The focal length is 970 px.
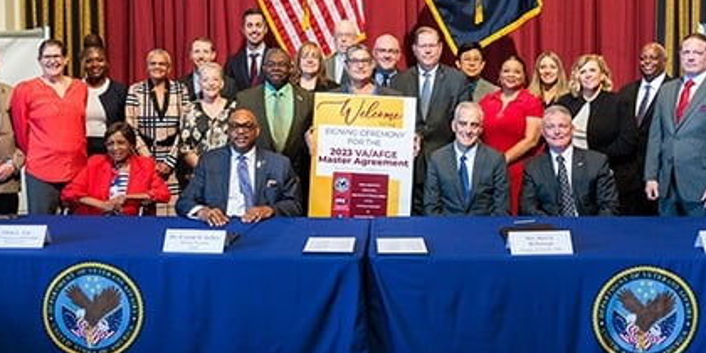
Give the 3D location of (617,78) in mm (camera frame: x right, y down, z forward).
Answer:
(1794, -666, 6539)

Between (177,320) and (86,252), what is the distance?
13.9 inches

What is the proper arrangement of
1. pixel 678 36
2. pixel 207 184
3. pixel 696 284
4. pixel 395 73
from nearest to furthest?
pixel 696 284, pixel 207 184, pixel 395 73, pixel 678 36

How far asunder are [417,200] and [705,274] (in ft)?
5.79

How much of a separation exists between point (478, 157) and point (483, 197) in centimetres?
17

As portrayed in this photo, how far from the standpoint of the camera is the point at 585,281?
2.93 m

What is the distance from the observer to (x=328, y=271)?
2953mm

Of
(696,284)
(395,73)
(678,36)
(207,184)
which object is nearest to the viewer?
(696,284)

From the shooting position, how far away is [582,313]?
2.94 m

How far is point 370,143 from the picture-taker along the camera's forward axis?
4.22m

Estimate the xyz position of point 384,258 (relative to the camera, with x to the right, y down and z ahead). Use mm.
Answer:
(95, 249, 2963)

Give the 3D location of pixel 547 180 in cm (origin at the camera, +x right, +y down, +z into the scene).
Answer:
(81, 2, 402)

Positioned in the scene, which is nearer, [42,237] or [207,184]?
[42,237]

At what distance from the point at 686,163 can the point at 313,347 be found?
6.77 ft

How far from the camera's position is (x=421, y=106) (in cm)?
471

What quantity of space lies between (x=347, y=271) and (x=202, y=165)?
1.21 meters

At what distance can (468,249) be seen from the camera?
120 inches

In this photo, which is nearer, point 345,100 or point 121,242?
point 121,242

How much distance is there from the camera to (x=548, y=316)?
9.67 ft

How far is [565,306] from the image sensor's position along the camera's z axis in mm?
2939

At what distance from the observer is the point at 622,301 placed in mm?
2919

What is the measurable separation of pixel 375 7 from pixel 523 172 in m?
2.74

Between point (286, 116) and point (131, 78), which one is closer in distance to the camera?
point (286, 116)
